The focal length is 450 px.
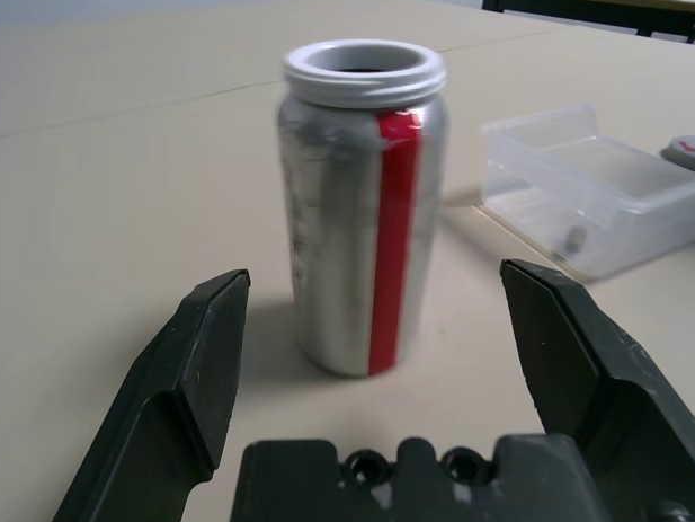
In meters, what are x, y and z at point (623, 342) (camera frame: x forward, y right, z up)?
(0.081, 0.051, -0.015)

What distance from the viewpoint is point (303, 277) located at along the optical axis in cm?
15.7

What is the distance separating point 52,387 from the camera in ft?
0.56

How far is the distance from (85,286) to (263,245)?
93 mm

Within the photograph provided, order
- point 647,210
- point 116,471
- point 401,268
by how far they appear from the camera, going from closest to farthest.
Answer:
point 116,471, point 401,268, point 647,210

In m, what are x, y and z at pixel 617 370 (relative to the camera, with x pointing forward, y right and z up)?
(0.075, 0.046, -0.019)

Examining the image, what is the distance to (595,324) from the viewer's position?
3.41 inches

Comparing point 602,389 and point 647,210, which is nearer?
point 602,389

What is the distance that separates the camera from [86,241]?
0.25 metres

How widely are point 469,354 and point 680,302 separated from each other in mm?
122

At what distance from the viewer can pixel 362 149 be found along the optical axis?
118 mm

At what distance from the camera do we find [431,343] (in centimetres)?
19.6

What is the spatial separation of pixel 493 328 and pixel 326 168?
125 millimetres

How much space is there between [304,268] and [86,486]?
0.10 metres

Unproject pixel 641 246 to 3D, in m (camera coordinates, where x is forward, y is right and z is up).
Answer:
(0.232, 0.155, 0.008)

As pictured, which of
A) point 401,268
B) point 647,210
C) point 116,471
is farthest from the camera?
point 647,210

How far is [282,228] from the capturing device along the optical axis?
0.27 meters

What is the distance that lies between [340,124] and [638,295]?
194mm

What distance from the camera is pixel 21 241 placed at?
0.25 m

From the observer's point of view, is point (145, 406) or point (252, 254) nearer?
point (145, 406)

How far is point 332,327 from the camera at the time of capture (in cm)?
16.2

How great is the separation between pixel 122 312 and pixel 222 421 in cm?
13.9

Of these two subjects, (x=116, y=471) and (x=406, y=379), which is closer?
(x=116, y=471)
